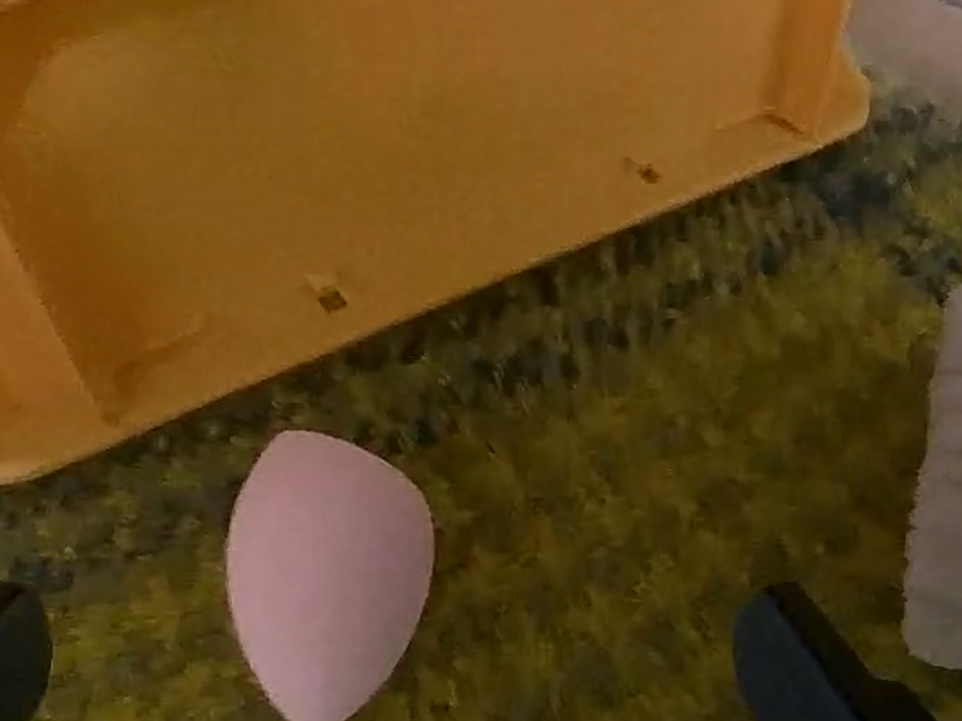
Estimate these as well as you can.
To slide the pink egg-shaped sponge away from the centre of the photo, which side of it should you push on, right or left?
right

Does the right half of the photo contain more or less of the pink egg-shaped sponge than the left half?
less

